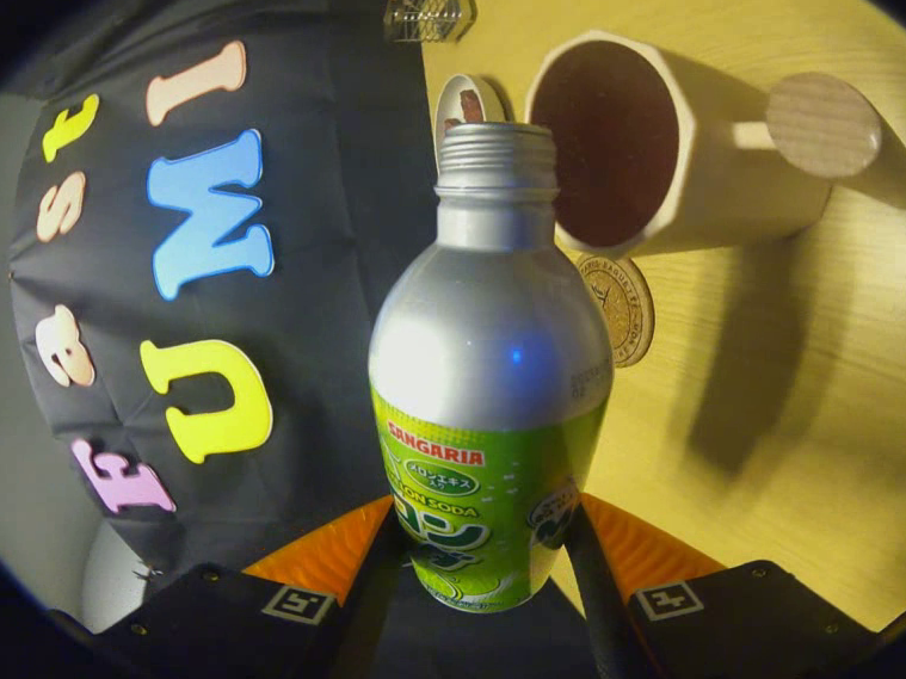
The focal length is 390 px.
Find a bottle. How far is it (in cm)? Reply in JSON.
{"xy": [488, 344], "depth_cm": 7.7}
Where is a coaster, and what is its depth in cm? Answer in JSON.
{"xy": [615, 281], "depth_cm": 24.7}
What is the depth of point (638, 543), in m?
0.101
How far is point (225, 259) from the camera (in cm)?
62.1
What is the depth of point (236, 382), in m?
0.683
